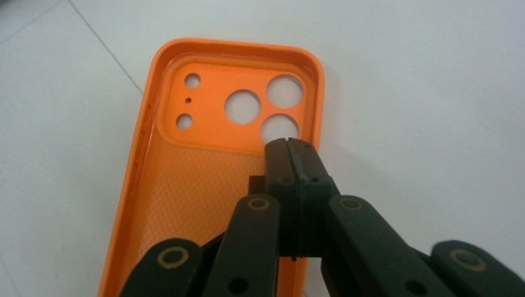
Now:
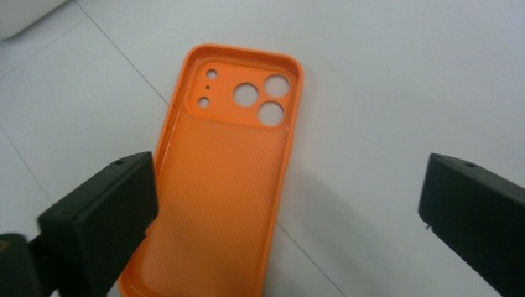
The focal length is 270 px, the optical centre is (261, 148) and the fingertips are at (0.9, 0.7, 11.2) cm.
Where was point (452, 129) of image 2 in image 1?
out of view
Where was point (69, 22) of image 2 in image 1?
[42, 6]
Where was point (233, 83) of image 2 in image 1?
[224, 92]
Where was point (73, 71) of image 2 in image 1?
[43, 73]
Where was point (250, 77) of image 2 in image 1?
[248, 81]
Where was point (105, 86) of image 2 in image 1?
[83, 96]
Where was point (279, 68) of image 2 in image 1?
[287, 66]
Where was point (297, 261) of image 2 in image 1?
out of view
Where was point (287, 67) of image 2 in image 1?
[299, 64]
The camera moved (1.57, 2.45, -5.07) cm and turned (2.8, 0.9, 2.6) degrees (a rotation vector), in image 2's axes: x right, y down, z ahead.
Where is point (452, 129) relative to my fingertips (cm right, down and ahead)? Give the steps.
Match in image 1: out of view, so can't triangulate
Estimated depth: about 16.1 cm
Right of the camera = (x - centre x) * depth / focal length = (452 - 261) * 16.1 / 270 = 11.4 cm
Down from the camera = (y - centre y) * depth / focal length = (129 - 148) * 16.1 / 270 = -1.1 cm
From the fingertips = (right, down, depth) - fingertips = (11.4, -1.1, 16.1) - (0.9, 0.7, 11.2) = (10.5, -1.8, 4.9) cm
Would the fingertips close on that exact spot? no
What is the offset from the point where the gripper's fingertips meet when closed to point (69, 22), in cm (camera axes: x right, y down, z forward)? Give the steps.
Match in image 1: (42, 6)
Lens distortion: small
Corrected for the turn = (42, 6) rotated by (-2.8, -0.9, -2.6) degrees = (34, 31)
Parallax in x = 34 - 69 = -35 px
Pixels from centre = 34 - 261 = -227 px
Depth = (focal length * move right - pixels from centre * move ahead) / parallax = (270 * 1.57 - (-227) * (-5.07)) / (-35) = (423.9 - 1150.89) / (-35) = -726.99 / (-35) = 20.8 cm
Right of the camera: about -15.0 cm
Down from the camera: about -9.7 cm
From the fingertips = (right, down, depth) - fingertips = (-15.0, -9.7, 20.8) - (0.9, 0.7, 11.2) = (-15.9, -10.4, 9.6) cm
Would the fingertips close on that exact spot? no
